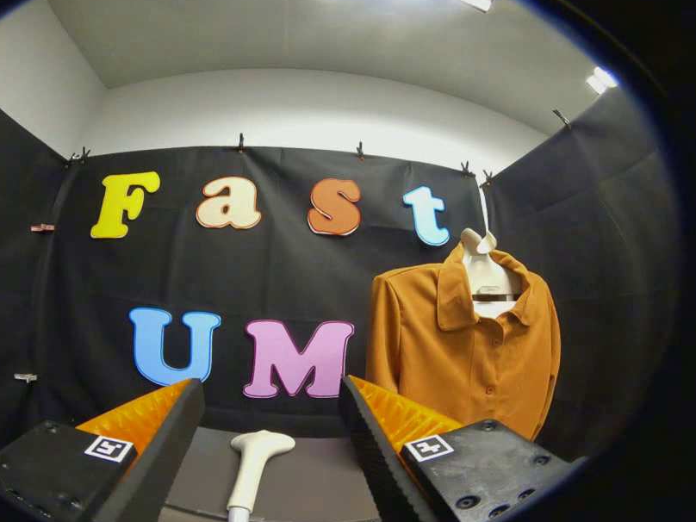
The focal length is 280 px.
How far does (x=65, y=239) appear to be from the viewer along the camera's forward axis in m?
0.67

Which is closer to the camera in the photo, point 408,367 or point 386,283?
point 408,367

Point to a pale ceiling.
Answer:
(233, 23)

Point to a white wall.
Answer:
[35,75]

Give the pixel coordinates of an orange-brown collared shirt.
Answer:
(457, 351)

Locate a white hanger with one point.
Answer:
[486,269]

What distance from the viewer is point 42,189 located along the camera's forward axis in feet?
1.88

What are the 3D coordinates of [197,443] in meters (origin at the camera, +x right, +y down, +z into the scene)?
(-0.260, 0.412, 0.378)

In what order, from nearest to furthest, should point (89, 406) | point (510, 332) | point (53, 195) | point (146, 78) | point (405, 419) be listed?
point (405, 419)
point (510, 332)
point (89, 406)
point (53, 195)
point (146, 78)

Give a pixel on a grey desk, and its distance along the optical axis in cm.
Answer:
(311, 471), 34.6 cm

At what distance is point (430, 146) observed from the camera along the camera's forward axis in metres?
1.34

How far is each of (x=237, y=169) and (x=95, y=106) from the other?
1288mm

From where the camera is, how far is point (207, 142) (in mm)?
1004

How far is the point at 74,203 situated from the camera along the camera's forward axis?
715 mm

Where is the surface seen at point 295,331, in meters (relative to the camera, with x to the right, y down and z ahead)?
(-0.162, 0.261, 0.878)

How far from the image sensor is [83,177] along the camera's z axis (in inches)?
29.40

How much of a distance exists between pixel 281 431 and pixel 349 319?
50.1cm

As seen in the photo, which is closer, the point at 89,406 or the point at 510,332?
the point at 510,332

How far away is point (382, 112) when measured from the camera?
4.394ft

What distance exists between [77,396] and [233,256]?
0.91m

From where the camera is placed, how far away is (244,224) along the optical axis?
36.67 inches

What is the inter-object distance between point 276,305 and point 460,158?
127.4 cm
